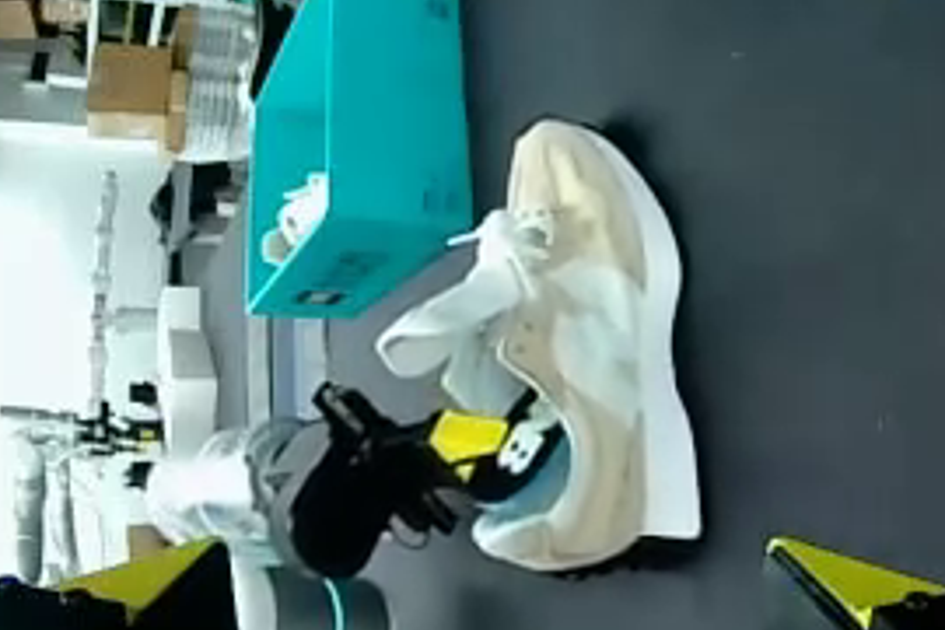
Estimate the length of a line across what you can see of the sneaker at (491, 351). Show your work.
Real span: about 16.2 cm
Edge pixels: (383, 360), (670, 338)
Span in the image = sqrt((670 - 383)^2 + (360 - 338)^2) = 288 px
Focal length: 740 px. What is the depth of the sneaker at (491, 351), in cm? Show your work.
Distance = focal length * real span / span in the image = 740 * 16.2 / 288 = 41.6 cm
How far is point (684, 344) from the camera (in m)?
0.422
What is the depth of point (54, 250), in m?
4.348
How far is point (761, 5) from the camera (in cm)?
37.9
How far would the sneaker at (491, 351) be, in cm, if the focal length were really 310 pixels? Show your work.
Distance = focal length * real span / span in the image = 310 * 16.2 / 288 = 17.4 cm
